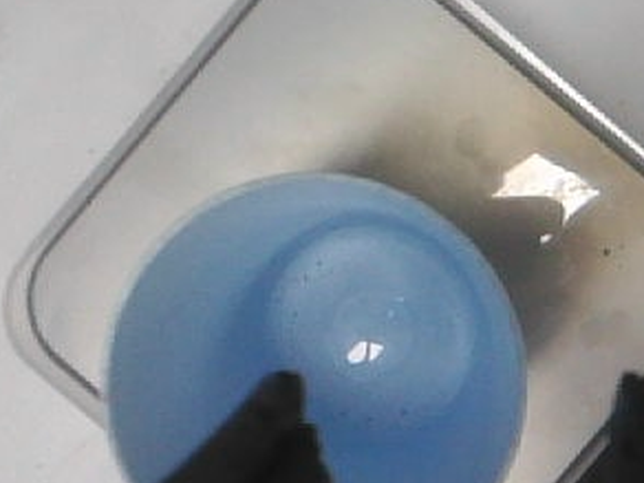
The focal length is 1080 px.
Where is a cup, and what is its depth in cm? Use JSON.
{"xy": [325, 276], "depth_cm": 23.2}
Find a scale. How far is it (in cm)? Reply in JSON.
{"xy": [353, 65], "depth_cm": 26.9}
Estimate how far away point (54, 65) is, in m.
0.307
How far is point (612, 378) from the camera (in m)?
0.269
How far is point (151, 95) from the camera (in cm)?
30.6
